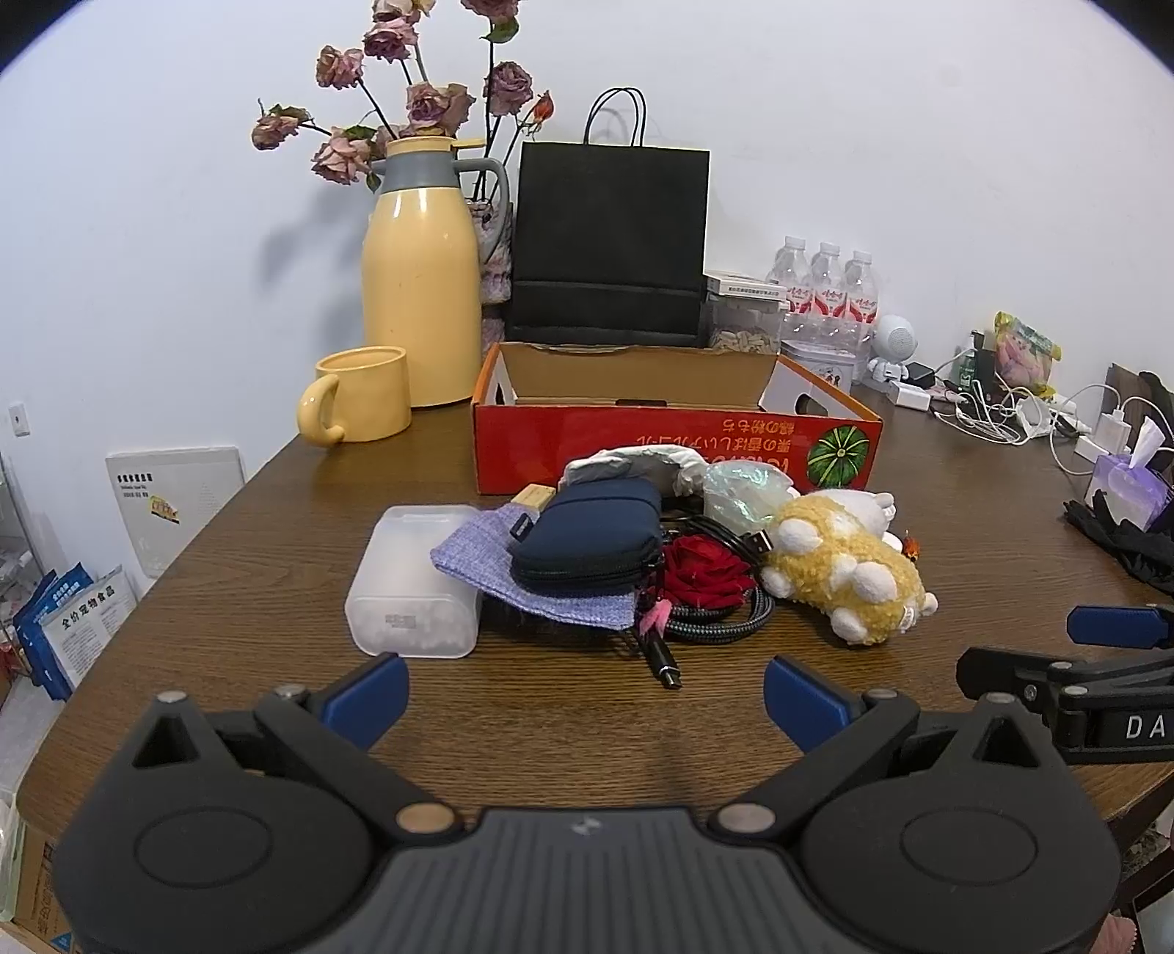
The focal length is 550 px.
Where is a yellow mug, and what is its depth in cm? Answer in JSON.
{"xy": [356, 398], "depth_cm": 47.6}
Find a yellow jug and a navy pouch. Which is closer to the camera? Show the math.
Yellow jug: at (422, 263), depth ≈ 50.9 cm
Navy pouch: at (593, 541), depth ≈ 25.3 cm
Depths: 25.3 < 50.9
Closer to the camera: navy pouch
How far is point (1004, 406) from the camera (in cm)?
75.7
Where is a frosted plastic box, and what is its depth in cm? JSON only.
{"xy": [405, 607], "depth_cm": 24.3}
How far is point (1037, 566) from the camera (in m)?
0.349
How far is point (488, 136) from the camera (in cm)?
53.7
